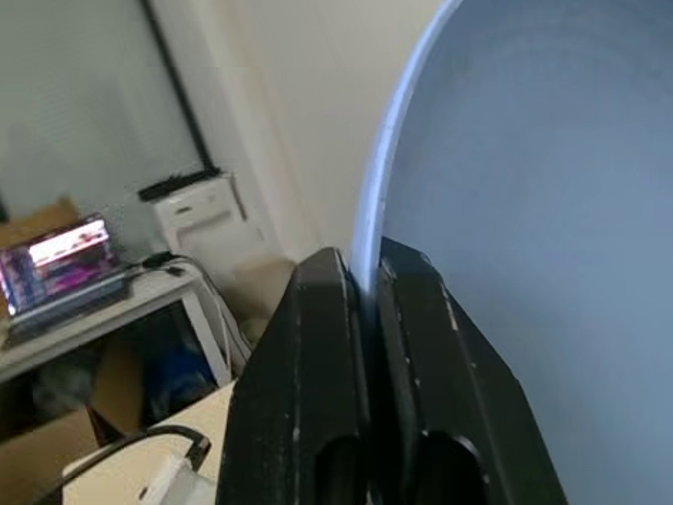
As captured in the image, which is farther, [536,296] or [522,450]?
[536,296]

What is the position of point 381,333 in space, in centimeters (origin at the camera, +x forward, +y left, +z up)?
(7.6, -0.6, -1.1)

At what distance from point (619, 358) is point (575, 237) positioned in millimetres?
33

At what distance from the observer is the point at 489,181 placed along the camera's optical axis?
0.134 metres

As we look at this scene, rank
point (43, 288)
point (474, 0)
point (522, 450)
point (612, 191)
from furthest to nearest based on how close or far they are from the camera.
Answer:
point (43, 288) > point (612, 191) > point (474, 0) > point (522, 450)

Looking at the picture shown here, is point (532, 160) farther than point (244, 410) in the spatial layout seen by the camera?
Yes

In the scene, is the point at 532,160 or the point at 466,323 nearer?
the point at 466,323

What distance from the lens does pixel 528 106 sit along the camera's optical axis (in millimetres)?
139

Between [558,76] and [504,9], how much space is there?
0.090 ft

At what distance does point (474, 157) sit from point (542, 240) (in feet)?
0.095

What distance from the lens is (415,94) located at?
113 mm

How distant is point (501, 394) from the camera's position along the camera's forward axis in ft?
0.221

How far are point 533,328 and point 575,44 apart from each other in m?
0.073

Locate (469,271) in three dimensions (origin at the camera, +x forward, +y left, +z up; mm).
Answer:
(126, -29, -4)

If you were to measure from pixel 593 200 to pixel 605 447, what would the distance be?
0.062 meters

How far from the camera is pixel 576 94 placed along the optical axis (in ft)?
0.487

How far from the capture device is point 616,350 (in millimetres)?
149

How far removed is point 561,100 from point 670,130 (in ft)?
0.146

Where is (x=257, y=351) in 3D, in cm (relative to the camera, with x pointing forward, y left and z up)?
(6.9, 1.0, -1.2)

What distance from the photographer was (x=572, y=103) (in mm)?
148

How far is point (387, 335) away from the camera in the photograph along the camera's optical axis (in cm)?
7.3

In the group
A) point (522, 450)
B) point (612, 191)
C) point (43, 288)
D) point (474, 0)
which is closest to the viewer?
point (522, 450)

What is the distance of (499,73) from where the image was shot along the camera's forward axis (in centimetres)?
13.1
